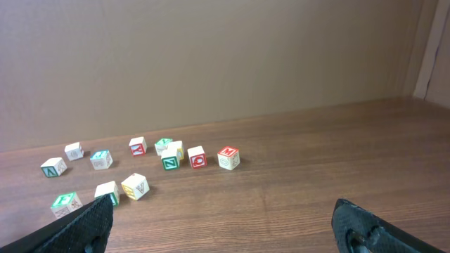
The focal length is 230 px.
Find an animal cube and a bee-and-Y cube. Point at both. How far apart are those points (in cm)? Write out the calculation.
Animal cube: pixel (135, 185), depth ≈ 38.1 cm
Bee-and-Y cube: pixel (67, 202), depth ≈ 36.0 cm
Gap in the image plane ≈ 10.3 cm
Depth gap = 38.1 − 36.0 = 2.1 cm
Distance = √(gap in the image plane² + depth gap²) = √(10.3² + 2.1²) = 10.5 cm
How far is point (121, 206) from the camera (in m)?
0.380
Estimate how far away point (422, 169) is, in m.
0.365
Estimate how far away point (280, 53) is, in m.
0.573
